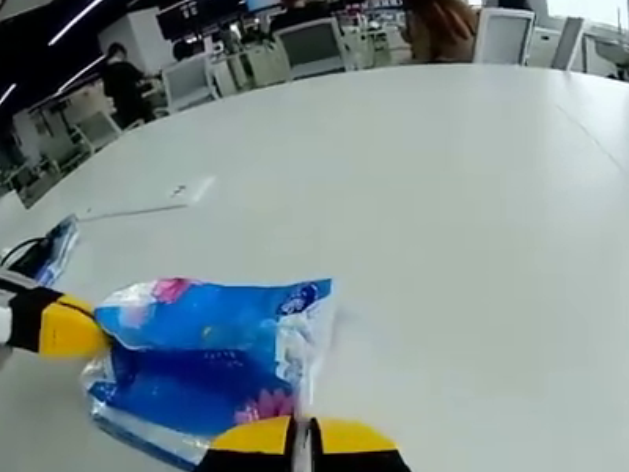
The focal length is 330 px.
**Question:** What distance separates the strip at (142, 199) from the camera?
**Answer:** I'd estimate 40cm.

**Question:** Which has the lower depth value, point (253, 309) or point (297, 60)?
**Answer:** The closer one is point (253, 309).

**Question:** What is the distance between the camera and point (74, 177)?
**Answer:** That's 75cm.

